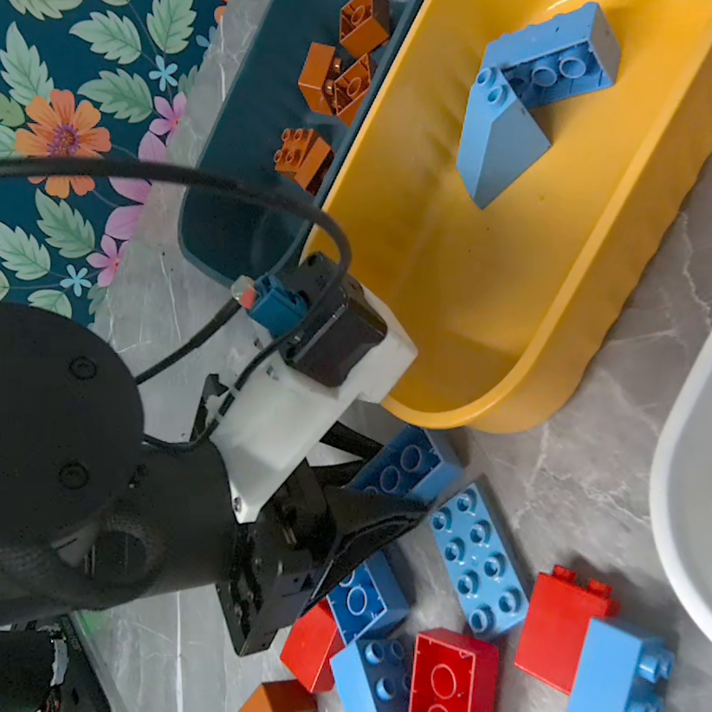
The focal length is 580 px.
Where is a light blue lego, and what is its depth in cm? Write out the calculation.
Pixel: (367, 600)
Opposite edges: (332, 613), (400, 587)
Span in pixels = sqrt((400 - 332)^2 + (613 - 587)^2) = 73 px
Real span ≈ 4.0 cm
Depth = focal length * real span / span in pixels = 580 * 4.0 / 73 = 31.8 cm
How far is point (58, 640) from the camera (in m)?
0.524
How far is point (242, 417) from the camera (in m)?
0.214
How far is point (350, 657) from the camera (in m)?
0.277
